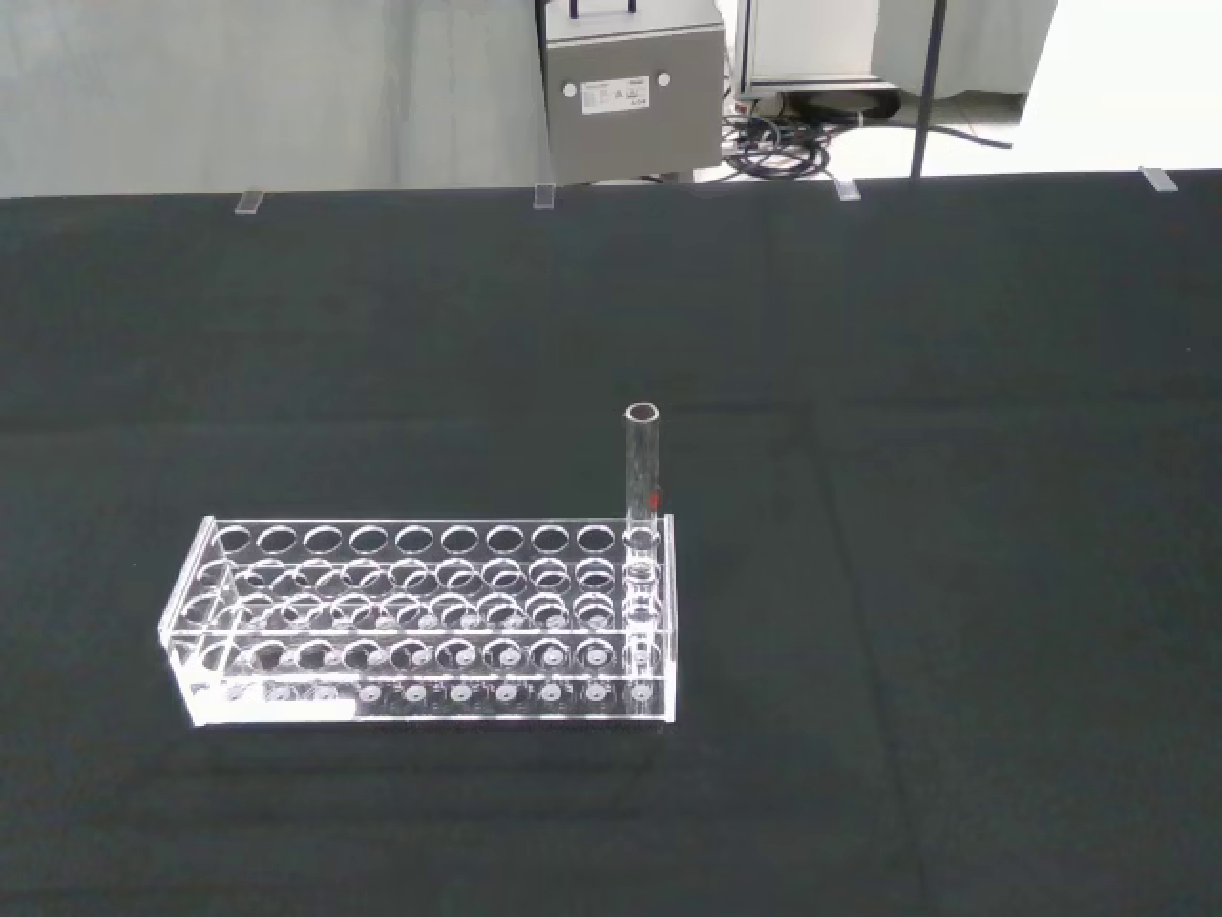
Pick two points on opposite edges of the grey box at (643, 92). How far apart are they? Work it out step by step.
Real size ≈ 27.0 cm
Endpoints: (547, 92), (720, 92)
Size in the image = 720 − 547 = 173 px
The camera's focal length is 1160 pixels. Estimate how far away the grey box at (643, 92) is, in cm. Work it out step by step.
Depth = focal length × real size ÷ size in the image = 1160 × 27.0 ÷ 173 = 181.0 cm
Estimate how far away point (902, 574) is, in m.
0.69
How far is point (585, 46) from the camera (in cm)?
166.7
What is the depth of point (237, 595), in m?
0.66
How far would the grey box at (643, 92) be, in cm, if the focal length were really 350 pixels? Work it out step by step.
Depth = focal length × real size ÷ size in the image = 350 × 27.0 ÷ 173 = 54.6 cm
